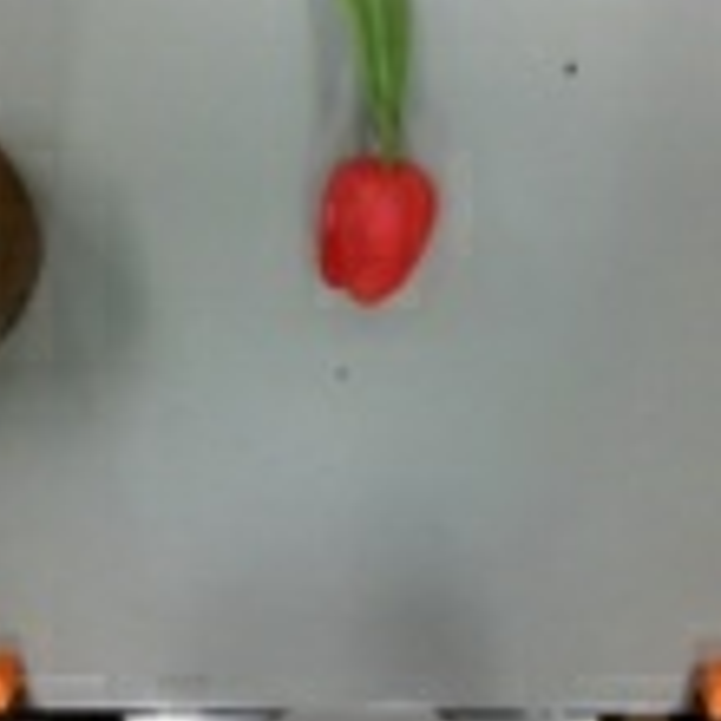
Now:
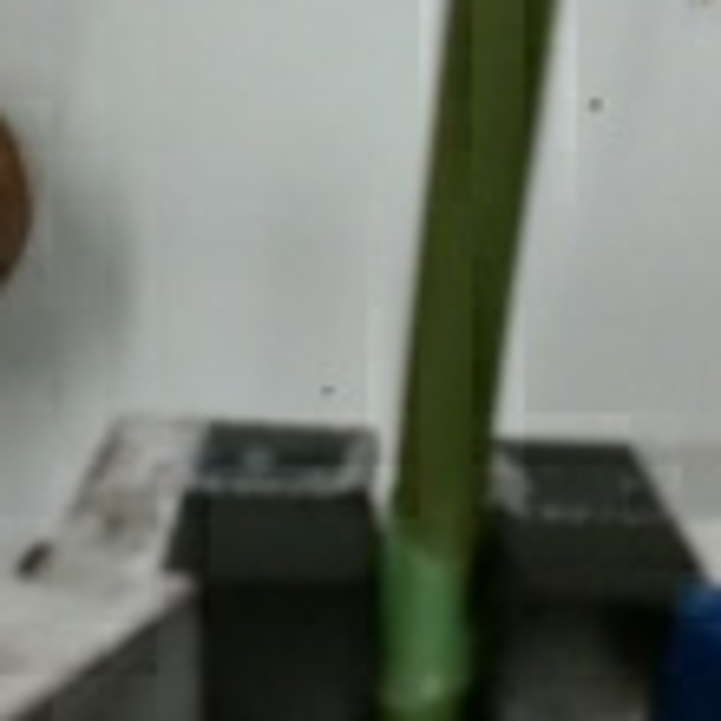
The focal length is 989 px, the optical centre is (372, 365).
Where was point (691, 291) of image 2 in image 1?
[686, 246]
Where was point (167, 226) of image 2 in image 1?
[168, 241]
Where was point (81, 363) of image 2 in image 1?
[107, 378]
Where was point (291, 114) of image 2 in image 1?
[272, 121]
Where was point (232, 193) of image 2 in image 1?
[226, 203]
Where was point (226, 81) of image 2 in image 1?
[205, 97]
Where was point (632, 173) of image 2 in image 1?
[614, 138]
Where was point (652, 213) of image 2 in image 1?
[638, 174]
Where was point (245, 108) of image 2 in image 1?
[227, 120]
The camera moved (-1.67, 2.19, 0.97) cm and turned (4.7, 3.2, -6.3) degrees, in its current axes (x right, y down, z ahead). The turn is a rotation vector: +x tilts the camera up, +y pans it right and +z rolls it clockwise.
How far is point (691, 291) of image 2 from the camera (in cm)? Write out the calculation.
Same point in image 1: (686, 246)
Lens distortion: small
With the camera's turn undone = (686, 246) rotated by (-4.7, -3.2, 6.3) degrees = (631, 360)
Shift in y = 360 − 291 = 69 px
Pixels from centre = 360 − 365 = -5 px
Depth = (focal length × move down − pixels from centre × move ahead) ÷ shift = (989 × 2.19 − (-5) × 0.97) ÷ 69 = (2165.91 − (-4.85)) ÷ 69 = 2170.76 ÷ 69 = 31.5 cm
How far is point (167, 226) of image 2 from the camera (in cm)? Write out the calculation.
Same point in image 1: (168, 241)
Lens distortion: small
With the camera's turn undone = (168, 241) rotated by (-4.7, -3.2, 6.3) degrees = (122, 297)
Shift in y = 297 − 226 = 71 px
Pixels from centre = 297 − 365 = -68 px
Depth = (focal length × move down − pixels from centre × move ahead) ÷ shift = (989 × 2.19 − (-68) × 0.97) ÷ 71 = (2165.91 − (-65.96)) ÷ 71 = 2231.87 ÷ 71 = 31.4 cm
